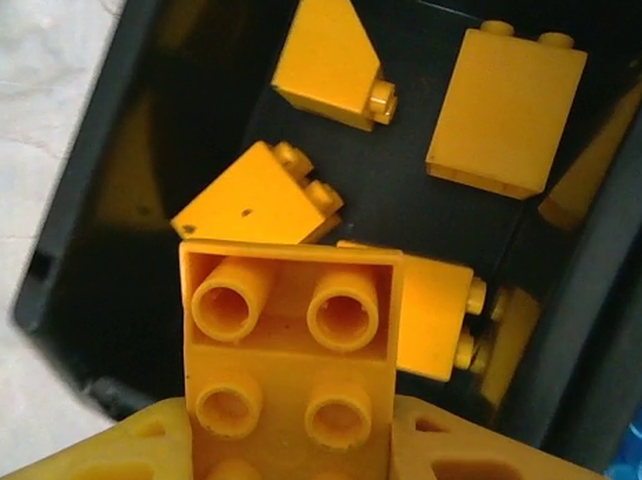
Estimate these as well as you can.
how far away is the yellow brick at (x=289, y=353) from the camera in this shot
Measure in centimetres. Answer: Maybe 7.4cm.
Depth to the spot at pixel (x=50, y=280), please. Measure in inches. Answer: About 5.0in.
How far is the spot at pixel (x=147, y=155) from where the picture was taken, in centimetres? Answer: 14.2cm from the camera.
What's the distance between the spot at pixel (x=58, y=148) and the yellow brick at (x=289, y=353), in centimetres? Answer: They're about 18.2cm apart.
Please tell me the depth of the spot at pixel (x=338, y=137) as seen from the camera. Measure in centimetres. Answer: The camera is 18.9cm from the spot at pixel (x=338, y=137).
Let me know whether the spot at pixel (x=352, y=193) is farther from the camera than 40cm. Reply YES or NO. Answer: NO.
